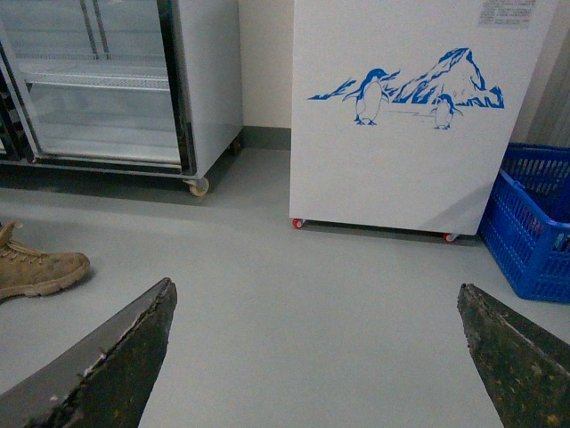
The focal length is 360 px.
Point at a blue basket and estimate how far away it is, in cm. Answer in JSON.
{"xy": [525, 227], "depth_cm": 77.7}
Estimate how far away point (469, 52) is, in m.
0.701
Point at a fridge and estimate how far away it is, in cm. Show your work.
Pixel: (411, 88)
Endpoints: (292, 113), (516, 118)
Span in the image = √((516 - 292)² + (118 - 113)²) = 224 px
Physical span ≈ 48.2 cm
Distance = focal length × physical span / span in the image = 360 × 48.2 / 224 = 77.5 cm
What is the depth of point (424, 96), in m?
0.756
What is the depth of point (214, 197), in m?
1.183
